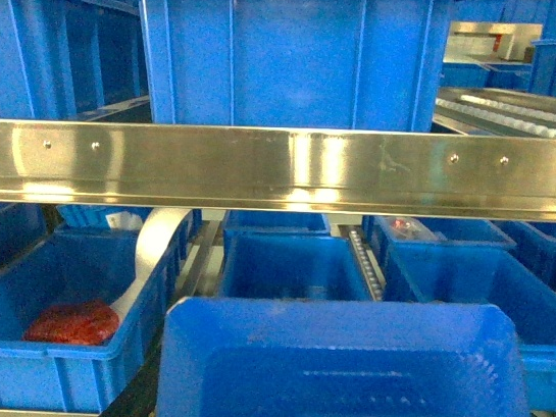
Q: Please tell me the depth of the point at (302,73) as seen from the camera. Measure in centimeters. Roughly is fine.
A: about 45 centimeters
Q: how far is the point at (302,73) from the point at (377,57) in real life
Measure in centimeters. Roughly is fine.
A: about 8 centimeters
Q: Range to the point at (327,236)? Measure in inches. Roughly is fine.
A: about 46 inches
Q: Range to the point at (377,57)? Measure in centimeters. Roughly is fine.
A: about 45 centimeters
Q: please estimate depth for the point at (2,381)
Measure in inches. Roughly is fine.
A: about 28 inches
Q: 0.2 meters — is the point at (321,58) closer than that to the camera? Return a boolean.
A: false
